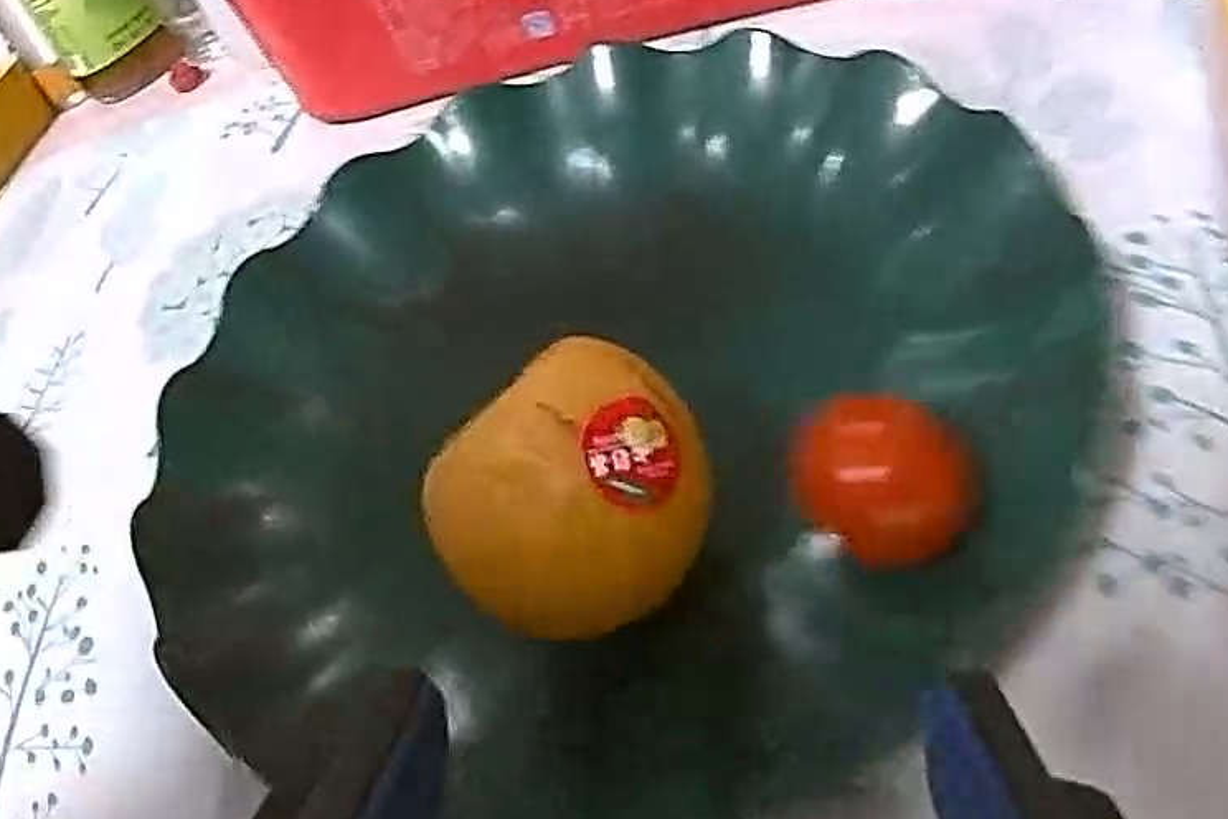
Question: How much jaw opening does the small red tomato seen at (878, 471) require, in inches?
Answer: 1.4 in.

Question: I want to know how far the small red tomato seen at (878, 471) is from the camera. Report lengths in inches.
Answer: 7.2 in.

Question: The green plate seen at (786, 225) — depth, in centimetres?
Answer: 26.4 cm.

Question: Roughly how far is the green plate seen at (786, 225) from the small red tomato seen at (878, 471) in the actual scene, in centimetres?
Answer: 10.2 cm.

